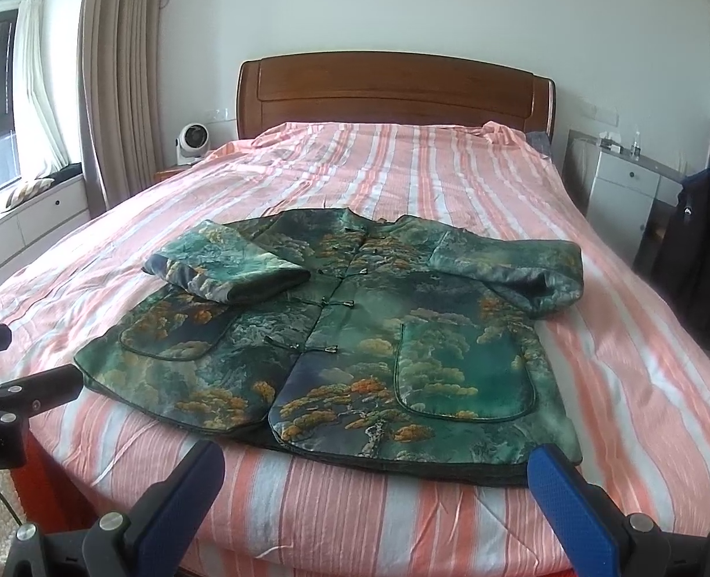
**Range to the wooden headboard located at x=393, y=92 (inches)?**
70.4 inches

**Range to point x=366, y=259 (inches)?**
23.0 inches

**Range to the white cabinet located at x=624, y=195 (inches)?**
57.3 inches

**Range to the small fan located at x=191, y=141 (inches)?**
80.8 inches

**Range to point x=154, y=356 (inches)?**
13.7 inches

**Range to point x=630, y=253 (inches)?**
61.7 inches

